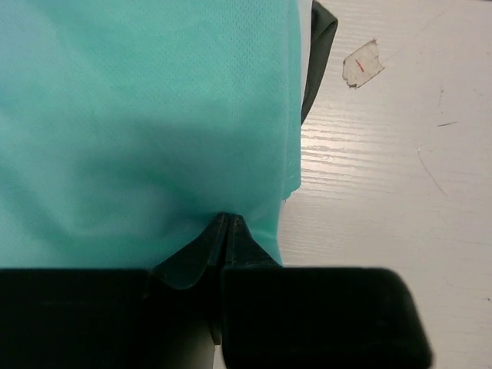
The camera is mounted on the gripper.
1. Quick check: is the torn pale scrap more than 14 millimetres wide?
yes
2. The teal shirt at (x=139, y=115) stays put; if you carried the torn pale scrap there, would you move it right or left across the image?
left
